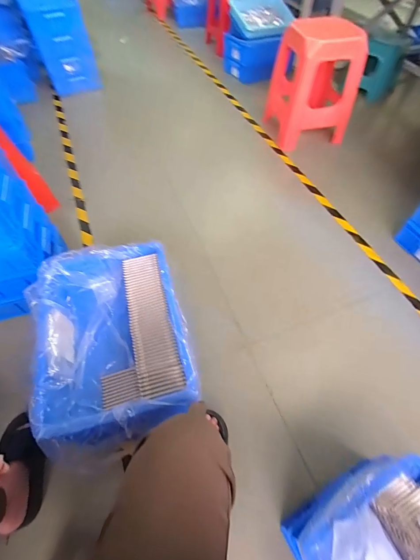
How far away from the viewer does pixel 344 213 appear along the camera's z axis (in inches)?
69.70

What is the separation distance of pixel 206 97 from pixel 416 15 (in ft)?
4.773

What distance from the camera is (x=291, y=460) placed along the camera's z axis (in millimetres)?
743

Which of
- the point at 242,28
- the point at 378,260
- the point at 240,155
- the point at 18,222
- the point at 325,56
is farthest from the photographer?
the point at 240,155

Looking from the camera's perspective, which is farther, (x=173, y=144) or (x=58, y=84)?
(x=173, y=144)

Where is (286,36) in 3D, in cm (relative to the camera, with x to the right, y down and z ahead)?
(35.6, -113.5, 131.1)

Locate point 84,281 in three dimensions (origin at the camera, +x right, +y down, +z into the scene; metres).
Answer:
(-0.338, 0.004, 0.757)

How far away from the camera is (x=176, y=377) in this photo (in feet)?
1.873

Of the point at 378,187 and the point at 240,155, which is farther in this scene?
the point at 240,155

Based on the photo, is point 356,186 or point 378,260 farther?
point 356,186

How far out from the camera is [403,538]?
1.735ft

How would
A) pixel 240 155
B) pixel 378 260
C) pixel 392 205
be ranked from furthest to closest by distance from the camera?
pixel 240 155
pixel 392 205
pixel 378 260

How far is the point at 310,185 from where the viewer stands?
1300 mm

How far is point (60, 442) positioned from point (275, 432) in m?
0.554

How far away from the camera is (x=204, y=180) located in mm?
2317

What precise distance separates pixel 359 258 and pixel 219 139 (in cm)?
158.6

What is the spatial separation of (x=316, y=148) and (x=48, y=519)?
6.804 ft

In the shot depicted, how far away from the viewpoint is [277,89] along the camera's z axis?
1478mm

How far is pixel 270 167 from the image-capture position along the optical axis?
2013 millimetres

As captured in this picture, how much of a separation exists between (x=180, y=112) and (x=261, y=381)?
77.85 inches

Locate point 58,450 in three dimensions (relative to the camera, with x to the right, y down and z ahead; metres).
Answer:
(-0.279, 0.314, 0.518)

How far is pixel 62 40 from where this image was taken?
64.01 inches

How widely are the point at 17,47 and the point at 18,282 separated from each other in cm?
177.8
